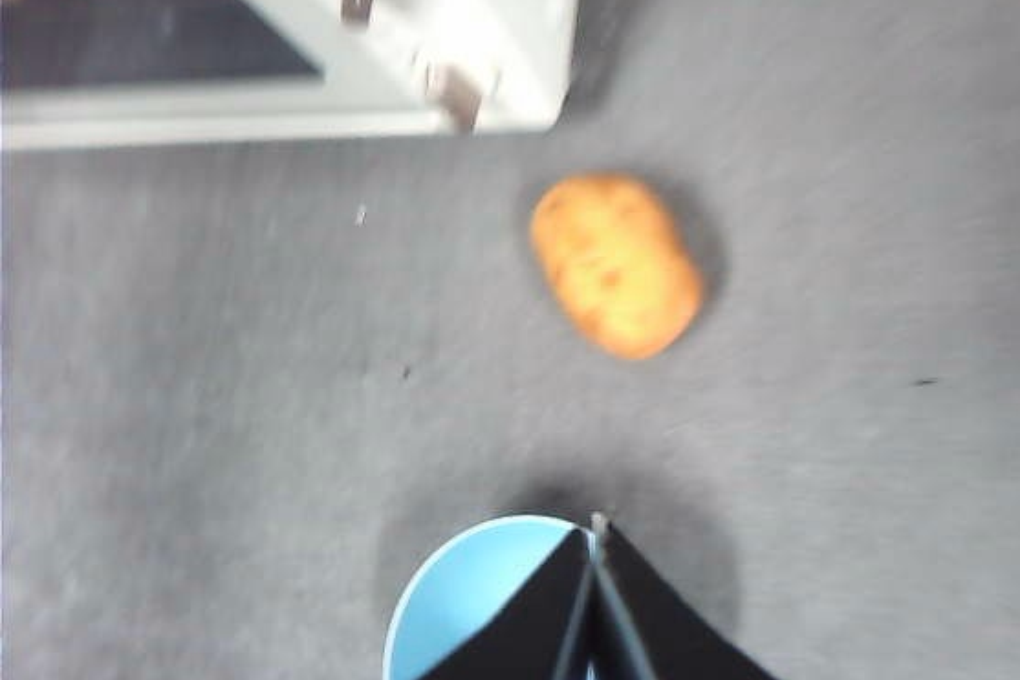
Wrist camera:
Give me the range from the camera to the Toshiba toaster oven @ (365, 61).
Around 36.1cm.
Roughly how long would you say the potato @ (619, 263) is?
Around 8.8cm.
the potato @ (619, 263) how wide
Around 6.1cm.
what is distance of the potato @ (619, 263) to the camera
Around 34.5cm.
